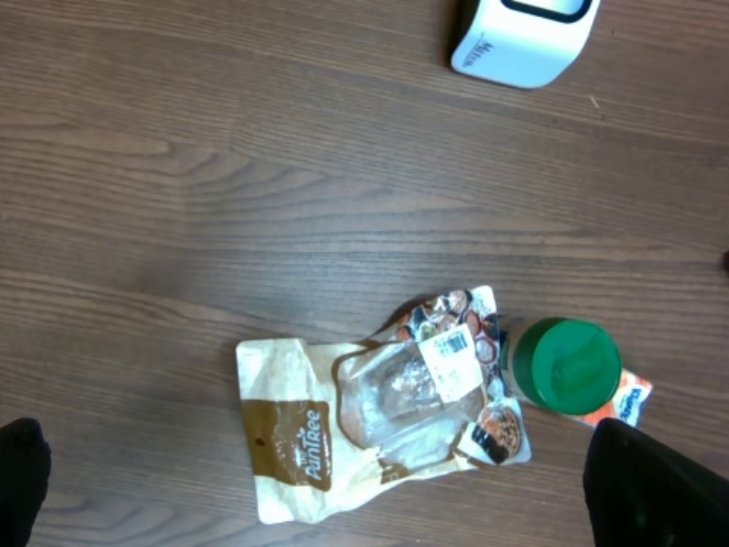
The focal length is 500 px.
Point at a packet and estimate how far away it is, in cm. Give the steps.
Position in the image: (378, 412)
Edge pixels: (248, 439), (500, 379)
Size in pixels = √((500 - 248)² + (439 - 379)²) = 259 px
Real size ≈ 19.8 cm
Depth = focal length × real size / size in pixels = 500 × 19.8 / 259 = 38.2 cm
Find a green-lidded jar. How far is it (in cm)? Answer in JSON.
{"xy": [561, 356], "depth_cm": 33.3}
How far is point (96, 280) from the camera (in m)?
0.387
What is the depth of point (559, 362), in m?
0.333
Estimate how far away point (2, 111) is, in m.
0.386
